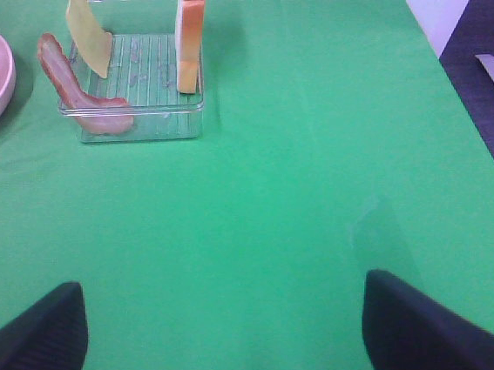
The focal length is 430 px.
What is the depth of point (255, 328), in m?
0.33
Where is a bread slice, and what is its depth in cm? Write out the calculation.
Location: (189, 19)
Opposite edges: (175, 45), (200, 47)
Size in the image = √((200 − 175)² + (47 − 45)²) = 25 px
Actual size ≈ 2.3 cm
Depth = focal length × actual size / size in the image = 430 × 2.3 / 25 = 39.6 cm
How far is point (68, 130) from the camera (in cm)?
44.7
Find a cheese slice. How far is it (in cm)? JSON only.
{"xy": [92, 41], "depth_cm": 47.9}
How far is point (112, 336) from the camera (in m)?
0.33
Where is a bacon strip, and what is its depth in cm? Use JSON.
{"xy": [56, 64], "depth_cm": 39.1}
